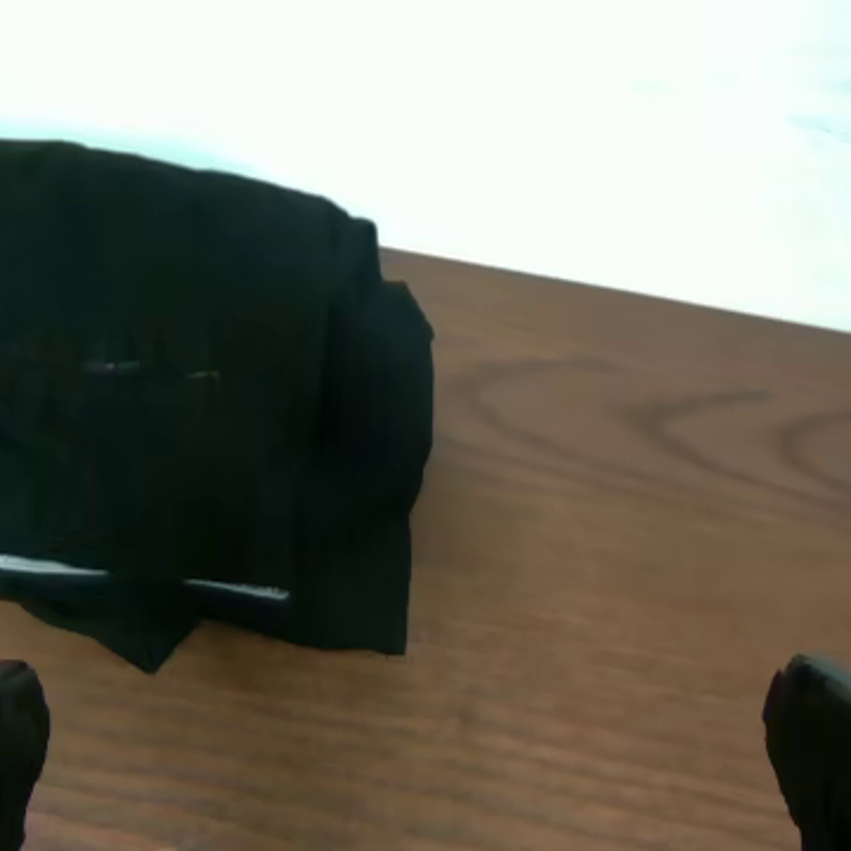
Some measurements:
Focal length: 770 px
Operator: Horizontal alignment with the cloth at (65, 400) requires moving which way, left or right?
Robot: Looks like left.
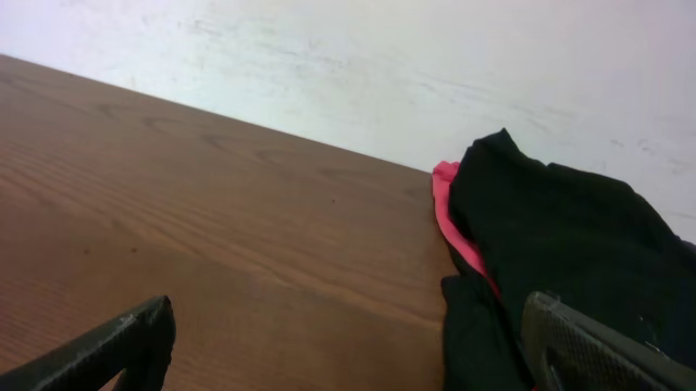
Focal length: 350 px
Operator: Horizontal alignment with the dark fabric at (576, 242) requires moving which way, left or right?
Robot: Looks like right.
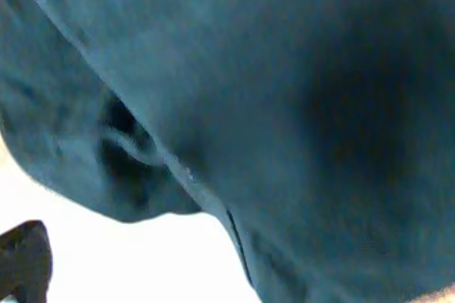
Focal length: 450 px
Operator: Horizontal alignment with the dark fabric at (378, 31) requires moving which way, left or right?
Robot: Looks like right.
